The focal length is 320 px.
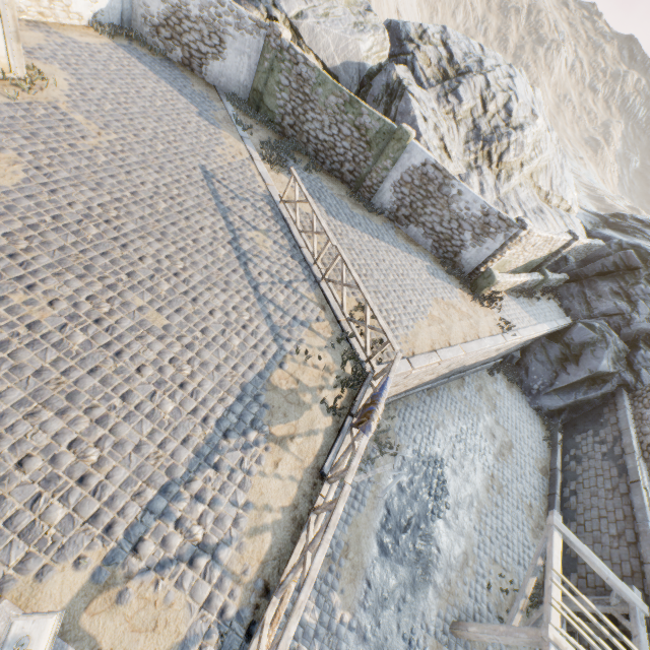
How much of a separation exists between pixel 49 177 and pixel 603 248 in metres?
26.8

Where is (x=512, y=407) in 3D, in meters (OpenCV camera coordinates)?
(9.57, 4.23, 16.59)

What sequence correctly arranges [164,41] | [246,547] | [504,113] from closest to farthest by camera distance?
[246,547], [164,41], [504,113]

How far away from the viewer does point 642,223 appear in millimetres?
24609

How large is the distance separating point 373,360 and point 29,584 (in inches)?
280

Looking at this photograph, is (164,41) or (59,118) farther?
(164,41)

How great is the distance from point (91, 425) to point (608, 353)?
21.0 metres

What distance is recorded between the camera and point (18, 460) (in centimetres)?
455

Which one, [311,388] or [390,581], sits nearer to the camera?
[311,388]

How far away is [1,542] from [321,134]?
49.9 feet

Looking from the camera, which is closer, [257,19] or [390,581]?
[390,581]

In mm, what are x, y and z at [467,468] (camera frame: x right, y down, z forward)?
(5619, 5659, 12797)

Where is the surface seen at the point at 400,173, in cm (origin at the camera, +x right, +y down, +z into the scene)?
(314, -630, 1349)

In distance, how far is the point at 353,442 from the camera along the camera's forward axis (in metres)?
6.34

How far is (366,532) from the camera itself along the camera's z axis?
31.2 feet

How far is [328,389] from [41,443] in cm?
519

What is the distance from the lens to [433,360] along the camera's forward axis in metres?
10.1

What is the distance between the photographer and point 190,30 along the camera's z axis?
13.2 meters

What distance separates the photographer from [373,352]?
847 cm

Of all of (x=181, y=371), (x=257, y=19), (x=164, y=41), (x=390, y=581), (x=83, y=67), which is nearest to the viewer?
(x=181, y=371)

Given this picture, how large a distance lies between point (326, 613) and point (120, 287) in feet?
29.6

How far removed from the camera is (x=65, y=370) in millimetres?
5441

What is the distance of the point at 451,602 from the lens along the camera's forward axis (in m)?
9.50
